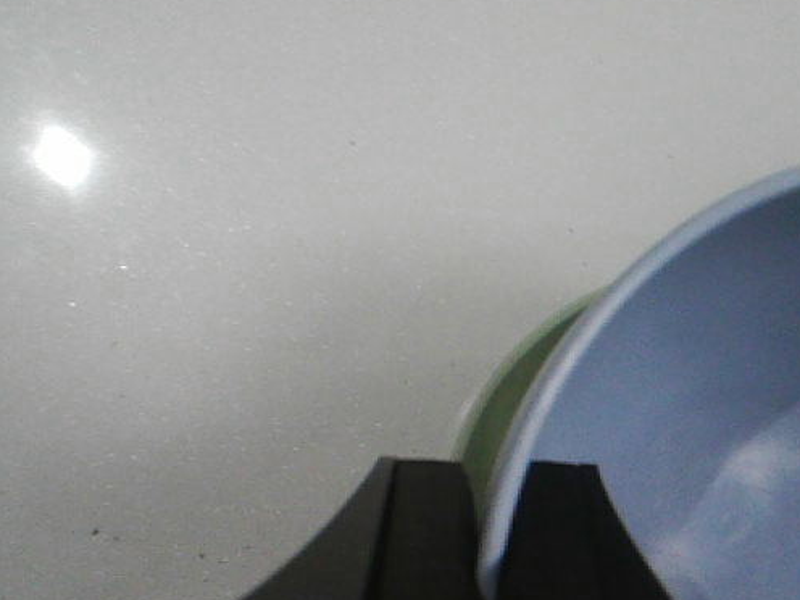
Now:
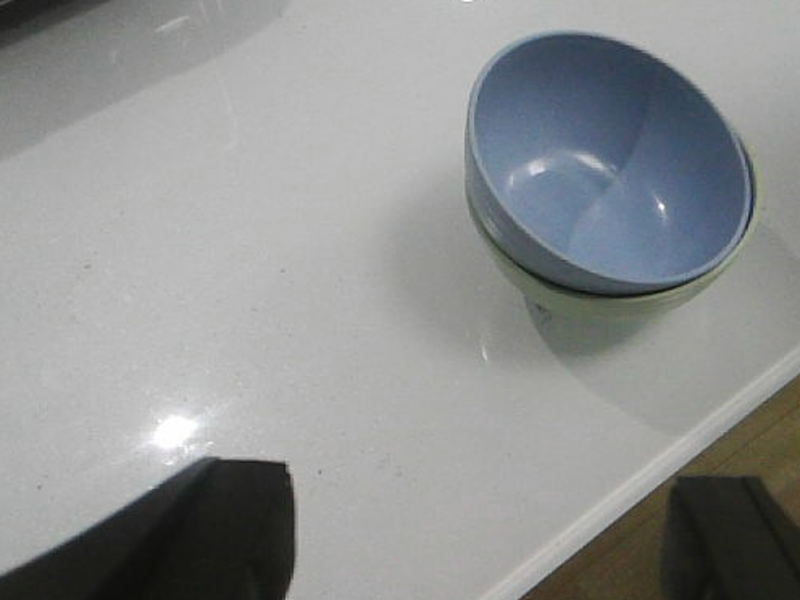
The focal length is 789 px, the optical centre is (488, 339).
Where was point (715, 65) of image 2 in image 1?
out of view
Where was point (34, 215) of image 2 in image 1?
out of view
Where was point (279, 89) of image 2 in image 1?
[78, 93]
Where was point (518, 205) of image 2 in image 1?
hidden
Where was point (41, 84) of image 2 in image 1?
out of view
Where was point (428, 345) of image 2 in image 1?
out of view
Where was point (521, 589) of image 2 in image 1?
out of view
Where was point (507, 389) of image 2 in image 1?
out of view
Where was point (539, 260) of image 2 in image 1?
out of view
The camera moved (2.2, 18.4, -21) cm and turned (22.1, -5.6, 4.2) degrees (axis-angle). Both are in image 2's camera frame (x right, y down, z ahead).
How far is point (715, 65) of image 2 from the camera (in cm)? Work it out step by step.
Same point in image 1: out of view, so can't triangulate
Depth by eye ≈ 47.5 cm
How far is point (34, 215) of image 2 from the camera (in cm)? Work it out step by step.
Same point in image 1: out of view, so can't triangulate
Depth by eye ≈ 43.9 cm
